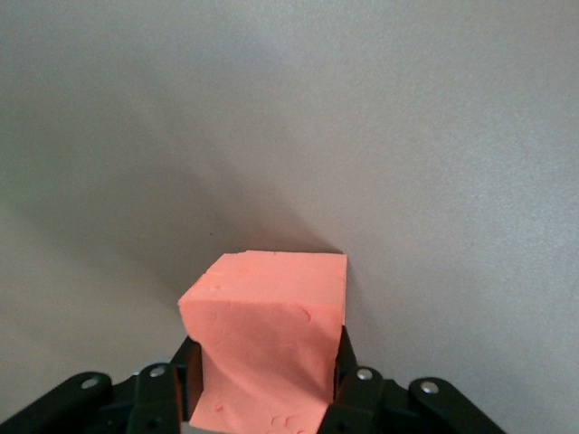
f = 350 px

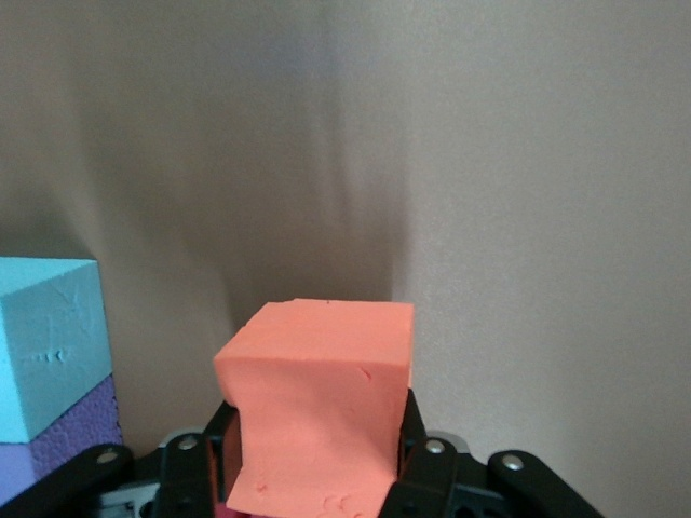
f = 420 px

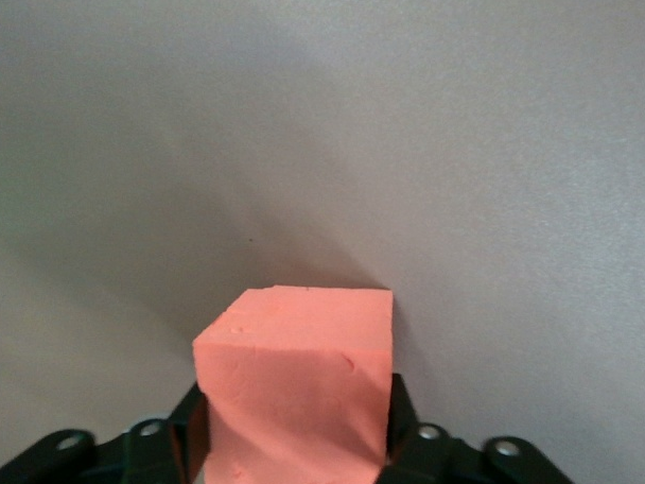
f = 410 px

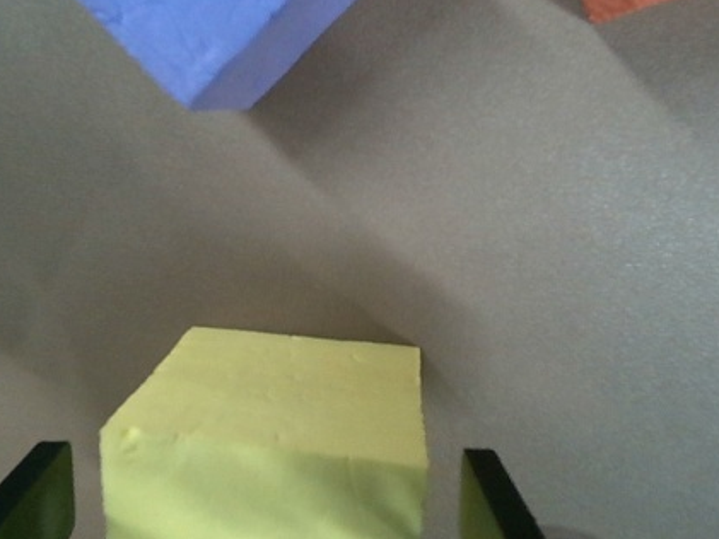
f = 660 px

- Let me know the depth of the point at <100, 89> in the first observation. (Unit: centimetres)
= 17.8
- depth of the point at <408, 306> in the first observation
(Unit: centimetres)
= 17.8
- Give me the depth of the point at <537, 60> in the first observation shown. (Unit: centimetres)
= 14.5
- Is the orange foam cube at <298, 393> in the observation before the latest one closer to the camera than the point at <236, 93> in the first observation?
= yes
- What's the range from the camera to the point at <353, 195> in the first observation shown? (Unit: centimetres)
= 17.0
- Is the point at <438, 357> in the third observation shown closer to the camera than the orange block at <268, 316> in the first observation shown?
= no
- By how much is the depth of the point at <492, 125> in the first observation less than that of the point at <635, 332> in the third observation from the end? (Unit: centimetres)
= 4.9
